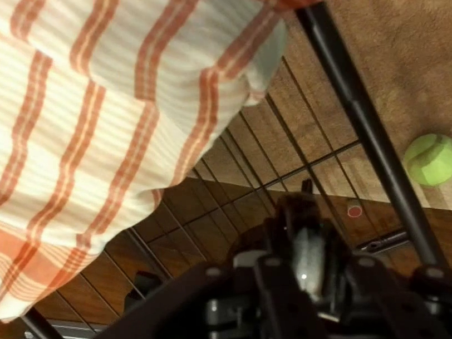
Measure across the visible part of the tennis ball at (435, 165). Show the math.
True size ≈ 6.2 cm
Opposite edges: (421, 136), (444, 182)
Size in pixels = √((444 - 421)² + (182 - 136)²) = 51 px
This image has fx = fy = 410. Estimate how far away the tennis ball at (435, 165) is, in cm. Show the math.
Distance = focal length × true size / size in pixels = 410 × 6.2 / 51 = 49.8 cm
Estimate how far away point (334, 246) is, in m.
0.14
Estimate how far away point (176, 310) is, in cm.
10.2
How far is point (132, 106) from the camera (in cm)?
21.0
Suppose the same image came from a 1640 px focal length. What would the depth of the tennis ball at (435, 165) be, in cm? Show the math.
Distance = focal length × true size / size in pixels = 1640 × 6.2 / 51 = 199.4 cm
